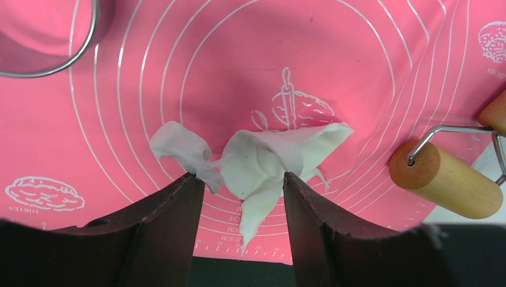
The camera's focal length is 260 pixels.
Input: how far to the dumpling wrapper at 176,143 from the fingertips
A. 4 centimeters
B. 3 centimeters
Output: A
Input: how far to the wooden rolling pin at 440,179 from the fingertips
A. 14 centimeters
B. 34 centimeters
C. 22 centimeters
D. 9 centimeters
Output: A
